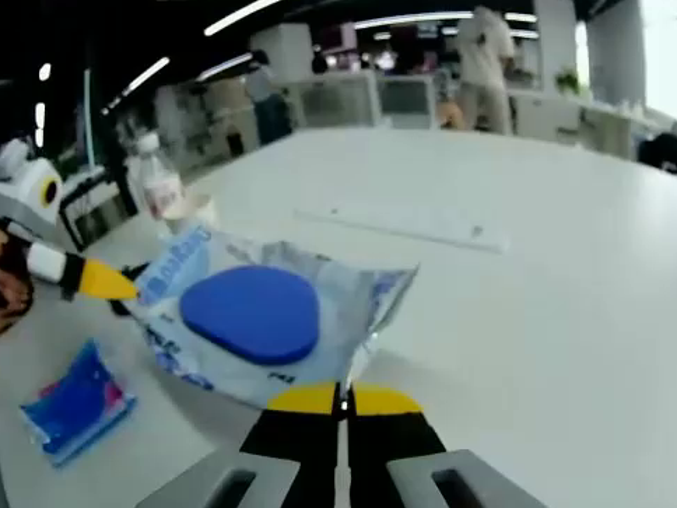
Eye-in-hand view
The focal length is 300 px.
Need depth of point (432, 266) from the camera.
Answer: ~28.7 cm
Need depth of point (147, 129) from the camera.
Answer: ~409.4 cm
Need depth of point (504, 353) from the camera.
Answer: ~18.8 cm
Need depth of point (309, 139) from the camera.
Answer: ~89.1 cm
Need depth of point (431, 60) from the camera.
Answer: ~211.6 cm
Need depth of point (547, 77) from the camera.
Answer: ~333.6 cm
